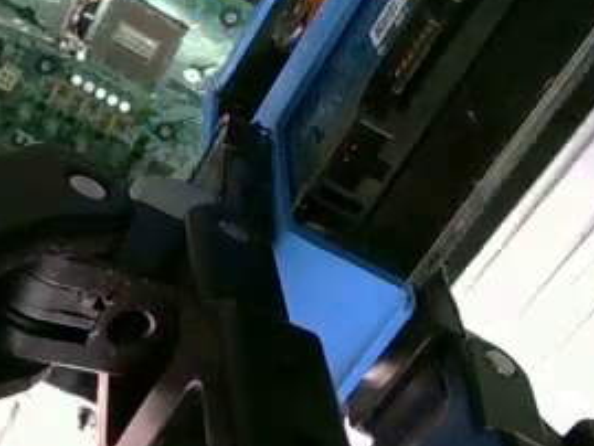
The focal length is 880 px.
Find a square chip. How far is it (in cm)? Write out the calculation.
Pixel: (135, 40)
Edge pixels: (101, 22), (171, 60)
Span in pixels = √((171 − 101)² + (60 − 22)²) = 80 px
Physical span ≈ 4.2 cm
Distance = focal length × physical span ÷ span in pixels = 880 × 4.2 ÷ 80 = 46.2 cm
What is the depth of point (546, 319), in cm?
57.6
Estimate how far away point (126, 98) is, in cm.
48.9
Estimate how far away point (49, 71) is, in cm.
48.3
